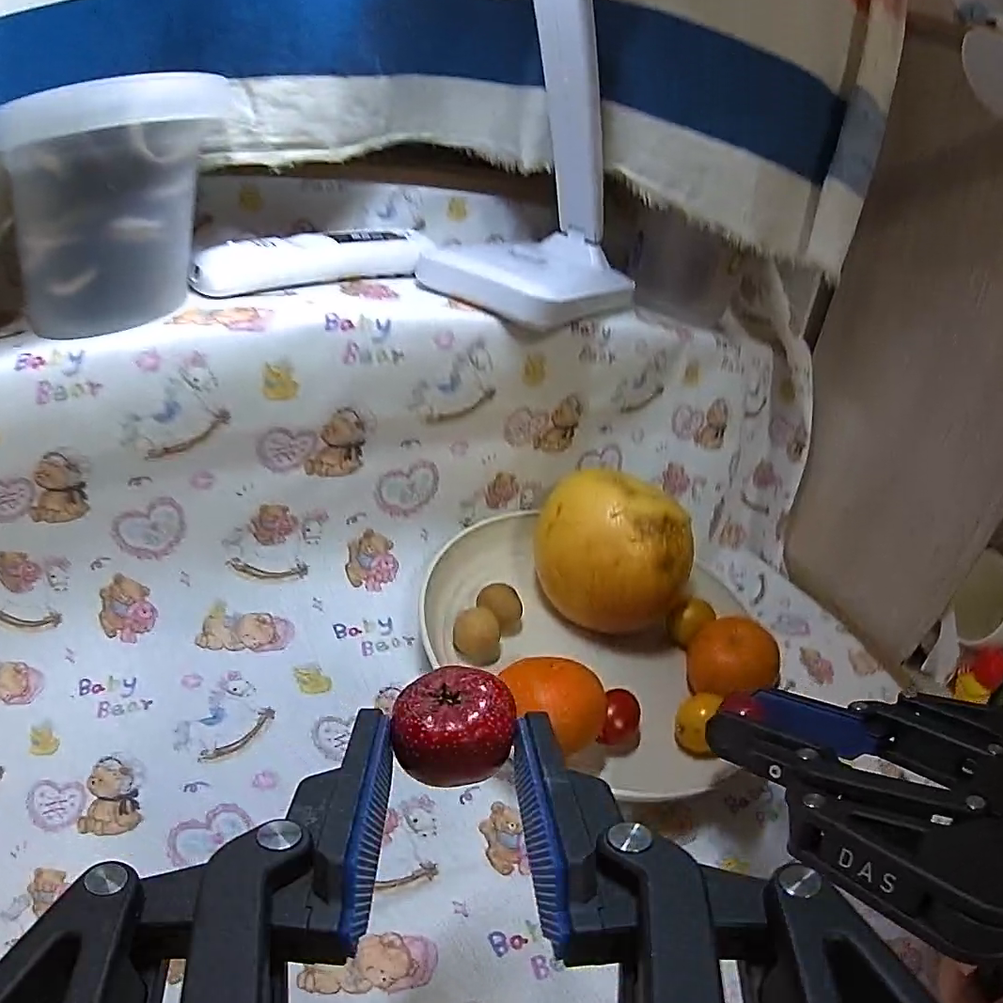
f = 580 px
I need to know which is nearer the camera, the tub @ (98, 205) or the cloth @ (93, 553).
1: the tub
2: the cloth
1

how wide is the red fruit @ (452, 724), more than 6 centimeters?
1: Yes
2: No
2

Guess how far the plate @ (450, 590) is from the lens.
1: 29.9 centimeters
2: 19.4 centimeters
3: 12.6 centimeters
1

